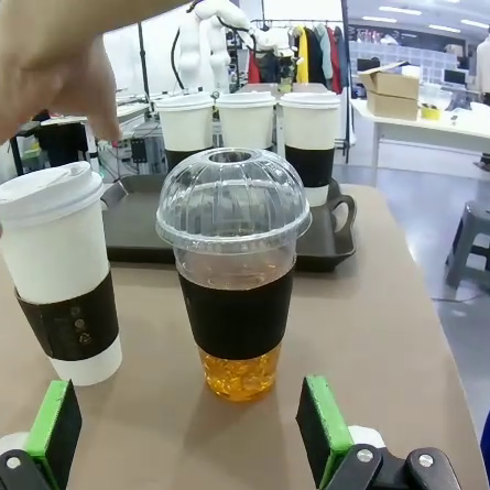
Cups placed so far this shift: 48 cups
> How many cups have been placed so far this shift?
48 cups
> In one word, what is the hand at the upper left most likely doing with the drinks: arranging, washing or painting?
Arranging
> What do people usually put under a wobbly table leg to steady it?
A folded piece of paper or cardboard
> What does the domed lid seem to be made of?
It seems to be made of clear plastic.
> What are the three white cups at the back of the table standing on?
A dark tray
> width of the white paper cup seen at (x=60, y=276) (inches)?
2.8 inches, roughly.
